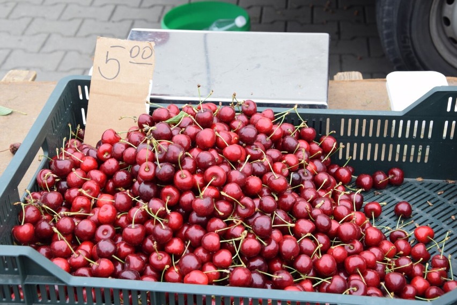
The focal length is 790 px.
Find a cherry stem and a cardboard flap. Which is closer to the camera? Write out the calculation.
Cherry stem: pixel (69, 245), depth ≈ 94.8 cm
Cardboard flap: pixel (118, 85), depth ≈ 113.4 cm
Comparison: 94.8 < 113.4
Closer to the camera: cherry stem
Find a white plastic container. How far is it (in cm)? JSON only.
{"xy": [411, 86], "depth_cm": 122.0}
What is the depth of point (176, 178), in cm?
95.1
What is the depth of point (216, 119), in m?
1.074
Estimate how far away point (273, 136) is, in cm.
108.5
